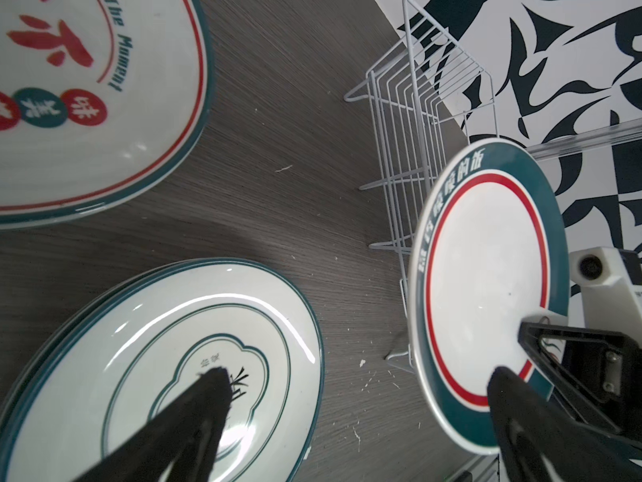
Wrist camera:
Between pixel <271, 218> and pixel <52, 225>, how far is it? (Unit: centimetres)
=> 14.2 cm
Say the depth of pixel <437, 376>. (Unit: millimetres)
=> 150 mm
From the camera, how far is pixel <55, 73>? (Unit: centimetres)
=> 15.2 cm
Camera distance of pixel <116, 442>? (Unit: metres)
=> 0.157 m
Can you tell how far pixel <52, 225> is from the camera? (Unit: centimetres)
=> 17.5 cm
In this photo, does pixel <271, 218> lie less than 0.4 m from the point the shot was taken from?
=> yes
